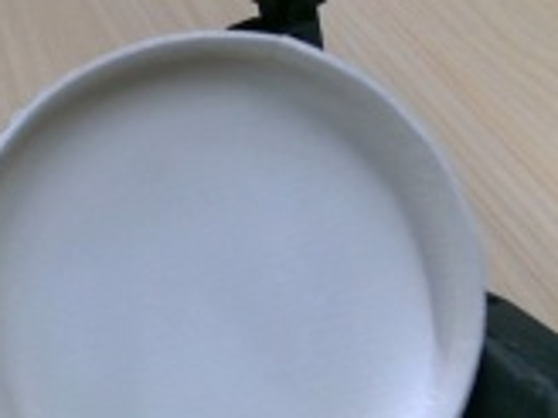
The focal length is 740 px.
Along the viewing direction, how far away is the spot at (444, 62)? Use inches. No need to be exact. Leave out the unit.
14

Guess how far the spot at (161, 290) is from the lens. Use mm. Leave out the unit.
84

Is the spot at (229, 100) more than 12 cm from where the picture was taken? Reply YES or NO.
NO.

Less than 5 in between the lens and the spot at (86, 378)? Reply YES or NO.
YES.

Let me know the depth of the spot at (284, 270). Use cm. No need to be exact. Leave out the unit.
9

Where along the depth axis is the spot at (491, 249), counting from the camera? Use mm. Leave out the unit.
281

